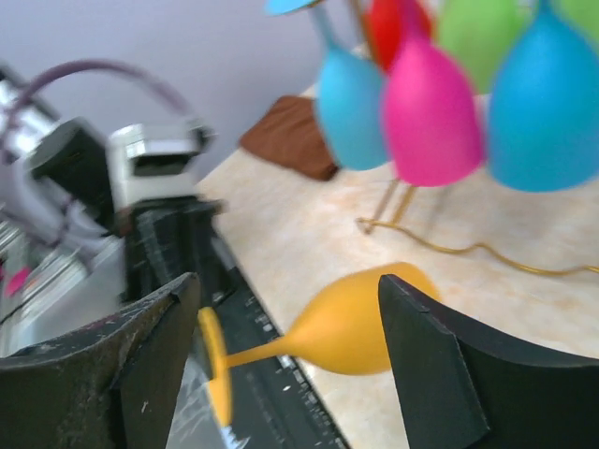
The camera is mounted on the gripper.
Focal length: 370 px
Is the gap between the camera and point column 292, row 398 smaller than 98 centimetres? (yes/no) yes
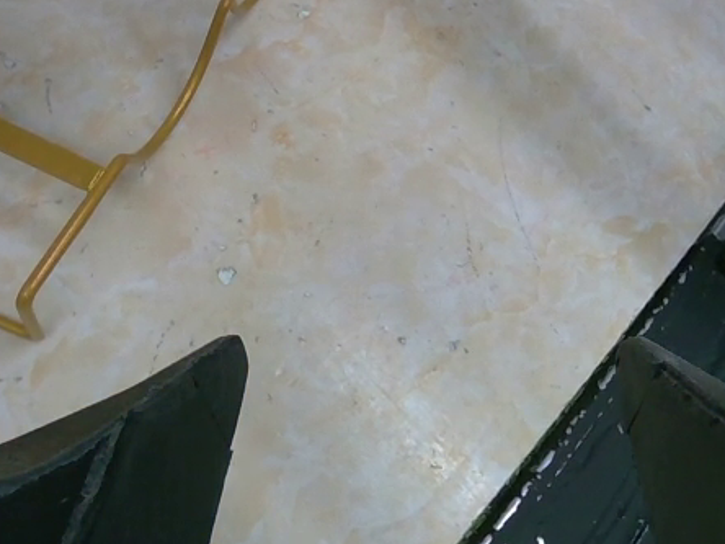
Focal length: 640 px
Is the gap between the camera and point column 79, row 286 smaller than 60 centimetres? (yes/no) yes
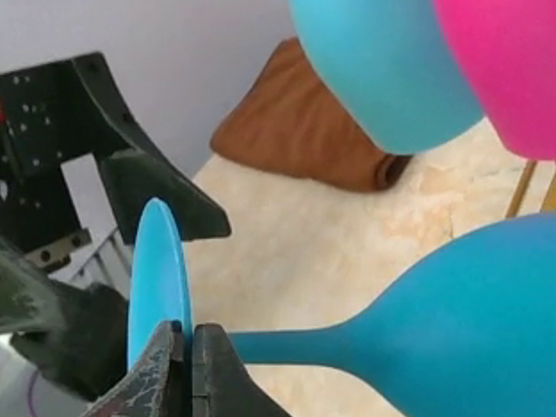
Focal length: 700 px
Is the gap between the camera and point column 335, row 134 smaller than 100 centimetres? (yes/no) yes
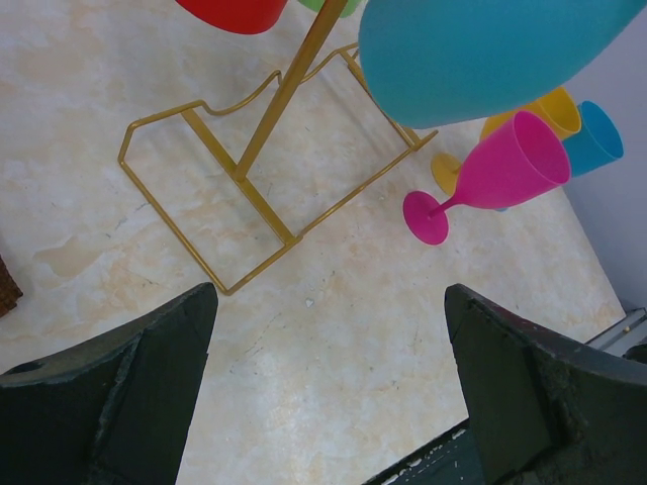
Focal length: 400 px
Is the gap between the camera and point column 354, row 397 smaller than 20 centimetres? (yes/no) no
